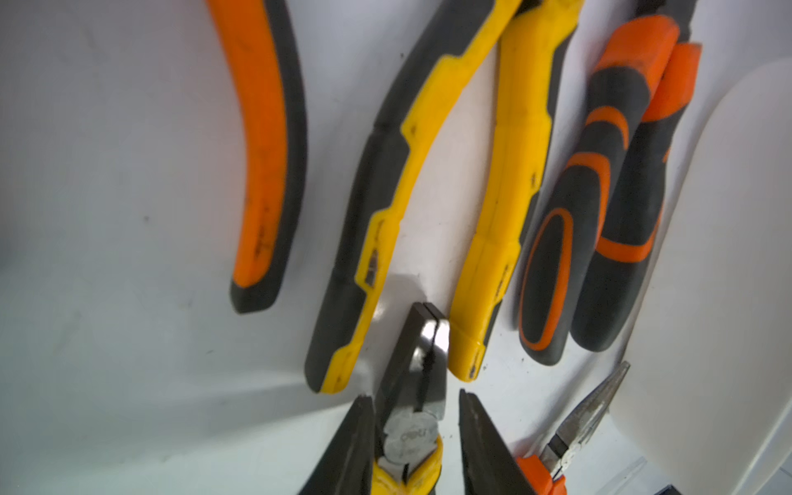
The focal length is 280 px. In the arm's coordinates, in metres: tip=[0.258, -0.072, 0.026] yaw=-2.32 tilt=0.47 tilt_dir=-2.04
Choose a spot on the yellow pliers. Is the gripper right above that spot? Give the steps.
Yellow pliers: pixel (413, 432)
Where the gripper would land: (410, 405)
Offset right in the picture ≈ -0.002 m
Offset up in the picture ≈ -0.006 m
Picture right, in the arm's axes = (cos(yaw), sin(yaw)) = (cos(-2.32), sin(-2.32)) = (-0.681, -0.732)
Picture up, in the arm's axes = (-sin(yaw), cos(yaw)) = (0.732, -0.681)
Move = offset right * picture right + offset up * picture up = -0.002 * (-0.681, -0.732) + (-0.006) * (0.732, -0.681) = (-0.003, 0.006) m
Target = tip + move = (0.258, -0.072) + (-0.003, 0.006) = (0.255, -0.066) m
Length of the move = sqrt((-0.003)^2 + 0.006^2) = 0.007 m
Lined up (within 0.02 m)? 0.007 < 0.02, so yes
